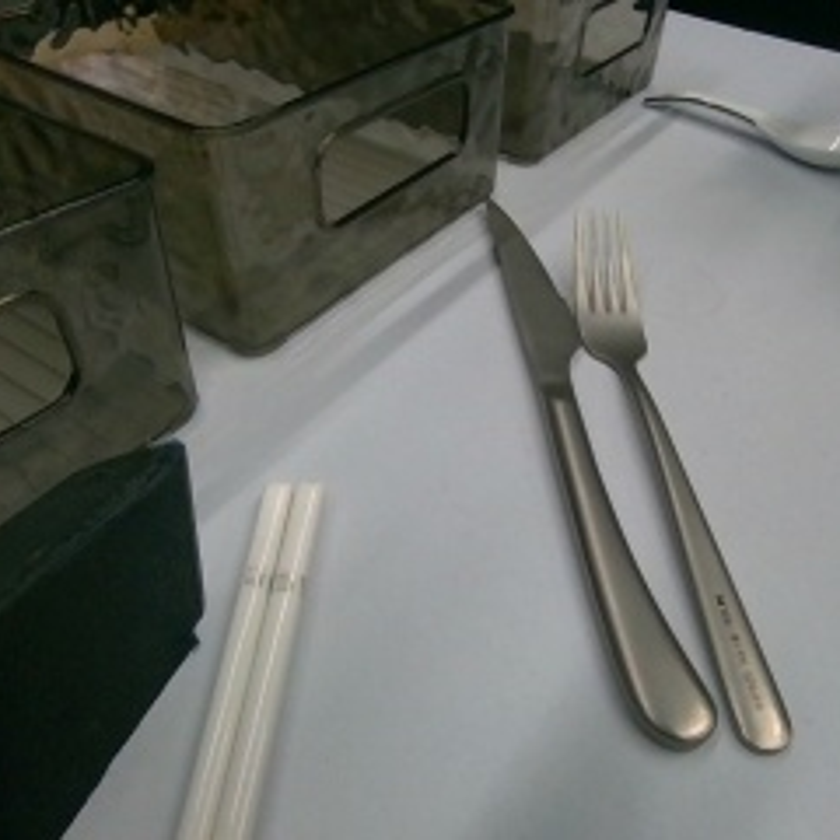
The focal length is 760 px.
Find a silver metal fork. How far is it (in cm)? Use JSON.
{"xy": [610, 323], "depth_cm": 27.4}
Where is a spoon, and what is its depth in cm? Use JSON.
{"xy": [824, 145], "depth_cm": 38.4}
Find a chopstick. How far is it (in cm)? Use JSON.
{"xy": [292, 533], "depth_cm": 19.9}
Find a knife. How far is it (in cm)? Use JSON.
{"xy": [666, 694], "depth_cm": 17.3}
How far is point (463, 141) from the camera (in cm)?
29.7
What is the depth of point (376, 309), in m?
0.274
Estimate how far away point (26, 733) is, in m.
0.060
